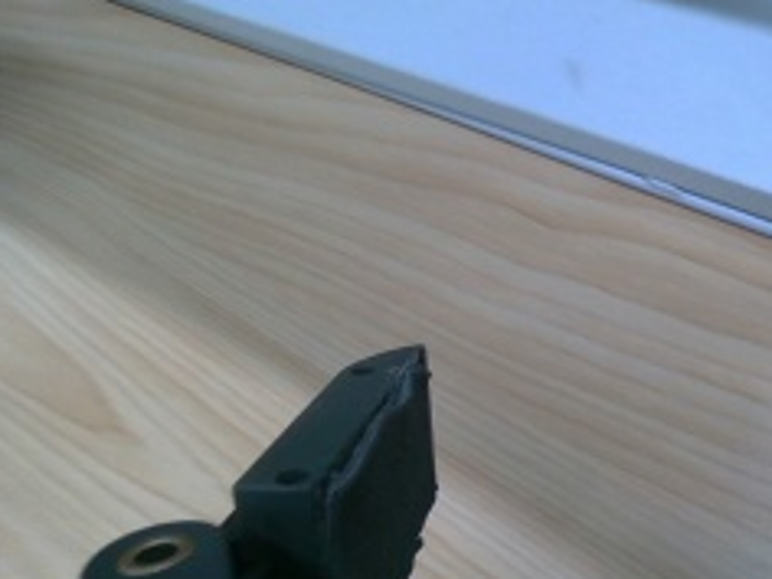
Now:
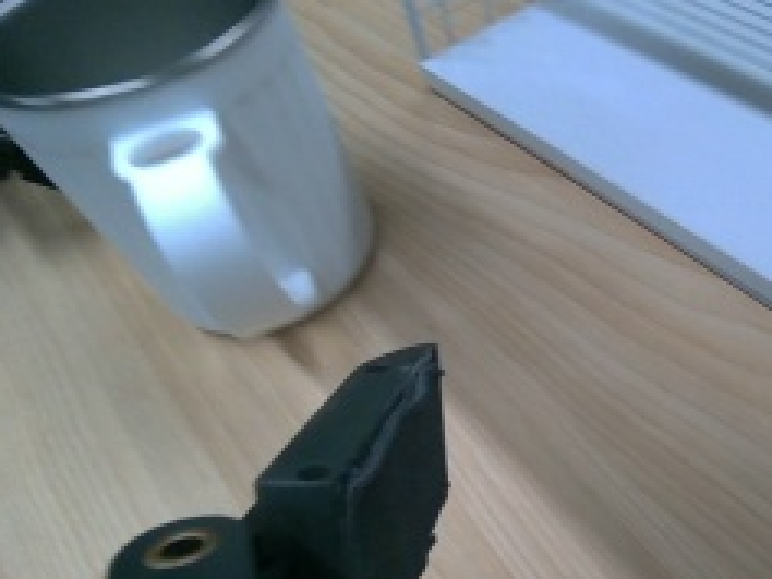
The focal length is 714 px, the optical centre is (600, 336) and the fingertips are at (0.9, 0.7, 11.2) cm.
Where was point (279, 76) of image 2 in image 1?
out of view
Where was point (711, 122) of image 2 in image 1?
out of view
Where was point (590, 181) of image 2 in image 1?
[167, 9]
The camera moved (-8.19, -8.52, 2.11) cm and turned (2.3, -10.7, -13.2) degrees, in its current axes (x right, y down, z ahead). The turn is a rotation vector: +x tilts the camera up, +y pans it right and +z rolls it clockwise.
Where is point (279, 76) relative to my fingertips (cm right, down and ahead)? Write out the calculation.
In image 1: out of view, so can't triangulate
Estimated depth ≈ 20.4 cm
Right of the camera = (x − centre x) × depth / focal length = (279 − 600) × 20.4 / 714 = -9.2 cm
Down from the camera = (y − centre y) × depth / focal length = (76 − 336) × 20.4 / 714 = -7.4 cm
From the fingertips = (right, down, depth) − fingertips = (-9.2, -7.4, 20.4) − (0.9, 0.7, 11.2) = (-10.1, -8.1, 9.2) cm
Would the fingertips close on that exact spot? no
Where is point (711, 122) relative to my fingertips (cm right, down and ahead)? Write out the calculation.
In image 1: out of view, so can't triangulate
Estimated depth ≈ 28.5 cm
Right of the camera = (x − centre x) × depth / focal length = (711 − 600) × 28.5 / 714 = 4.4 cm
Down from the camera = (y − centre y) × depth / focal length = (122 − 336) × 28.5 / 714 = -8.5 cm
From the fingertips = (right, down, depth) − fingertips = (4.4, -8.5, 28.5) − (0.9, 0.7, 11.2) = (3.5, -9.2, 17.3) cm
Would the fingertips close on that exact spot? no
